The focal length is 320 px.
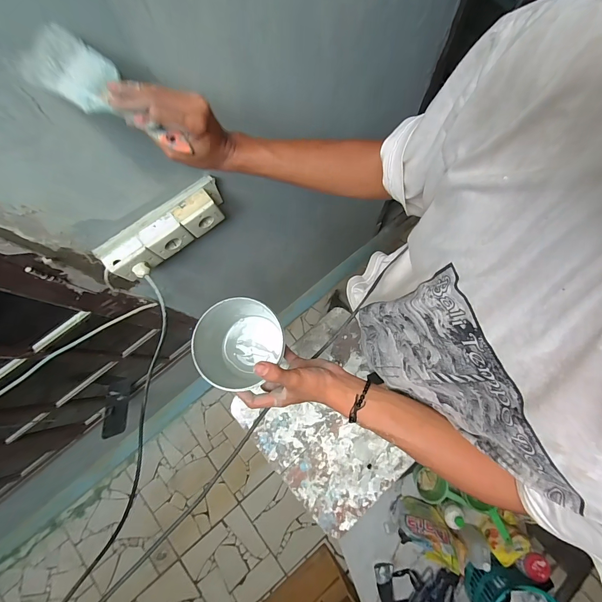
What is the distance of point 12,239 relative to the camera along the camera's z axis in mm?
601

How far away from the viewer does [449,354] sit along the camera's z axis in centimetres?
28.3

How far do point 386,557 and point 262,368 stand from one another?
1617mm

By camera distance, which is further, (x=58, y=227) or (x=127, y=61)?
(x=58, y=227)

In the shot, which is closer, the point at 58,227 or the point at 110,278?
the point at 58,227

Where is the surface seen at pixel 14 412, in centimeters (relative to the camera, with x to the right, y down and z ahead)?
(-86.9, 33.2, 112.0)

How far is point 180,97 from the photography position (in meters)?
0.387

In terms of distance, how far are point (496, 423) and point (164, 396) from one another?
2.180 metres

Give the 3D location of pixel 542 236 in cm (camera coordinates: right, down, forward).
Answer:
(14.2, -3.8, 17.5)

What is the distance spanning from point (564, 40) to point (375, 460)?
2.448 ft

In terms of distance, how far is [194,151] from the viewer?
420 mm

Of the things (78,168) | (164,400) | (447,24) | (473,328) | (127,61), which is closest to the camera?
(473,328)

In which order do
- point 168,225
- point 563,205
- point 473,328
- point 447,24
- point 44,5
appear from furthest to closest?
point 447,24, point 168,225, point 44,5, point 473,328, point 563,205

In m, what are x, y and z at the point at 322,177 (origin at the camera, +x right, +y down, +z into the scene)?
(0.034, -0.181, 0.456)

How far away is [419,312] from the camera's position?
11.94 inches

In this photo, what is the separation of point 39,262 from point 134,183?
0.774 feet

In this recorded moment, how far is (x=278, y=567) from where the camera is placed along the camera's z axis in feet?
7.299

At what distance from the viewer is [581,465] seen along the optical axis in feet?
0.668

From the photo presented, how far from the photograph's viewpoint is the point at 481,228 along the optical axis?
0.698 feet

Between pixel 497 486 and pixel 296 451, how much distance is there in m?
0.449

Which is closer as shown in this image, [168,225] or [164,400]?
[168,225]

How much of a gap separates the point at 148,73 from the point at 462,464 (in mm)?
709

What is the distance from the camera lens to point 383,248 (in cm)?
240.8
